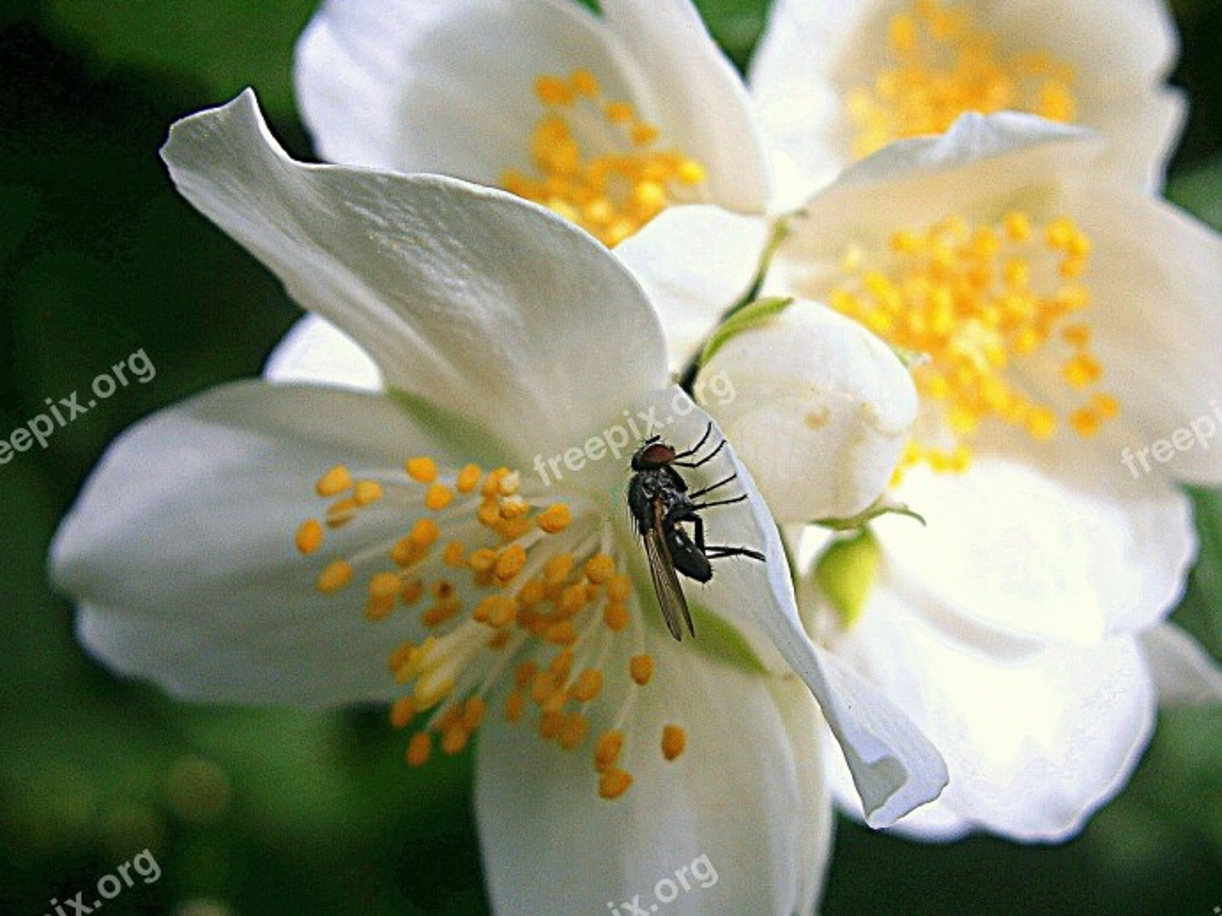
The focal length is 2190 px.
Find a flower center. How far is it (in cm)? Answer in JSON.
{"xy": [490, 607], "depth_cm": 7.0}
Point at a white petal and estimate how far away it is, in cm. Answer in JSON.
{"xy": [435, 280], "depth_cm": 6.5}
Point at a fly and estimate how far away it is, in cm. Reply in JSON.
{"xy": [671, 524], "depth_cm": 6.6}
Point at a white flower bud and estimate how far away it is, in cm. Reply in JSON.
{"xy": [812, 411], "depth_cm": 6.5}
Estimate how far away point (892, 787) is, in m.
0.058
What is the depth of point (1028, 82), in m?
0.083
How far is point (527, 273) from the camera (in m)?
0.064
